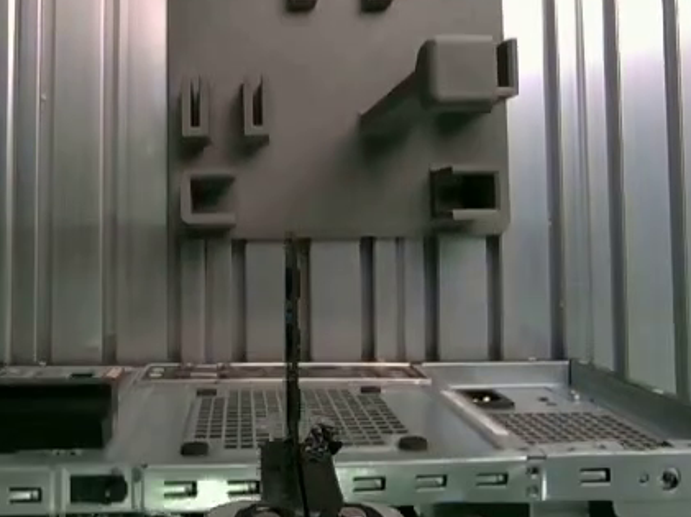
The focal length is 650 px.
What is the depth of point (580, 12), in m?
0.414
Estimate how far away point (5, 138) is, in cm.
40.0
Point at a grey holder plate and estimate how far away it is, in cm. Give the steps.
Location: (324, 7)
Edges: (169, 64), (514, 58)
Apparent size = sqrt((514 - 169)**2 + (64 - 58)**2) = 345 px
Actual size ~ 20.3 cm
Depth = focal length * actual size / apparent size = 650 * 20.3 / 345 = 38.2 cm
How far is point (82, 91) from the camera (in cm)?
40.2
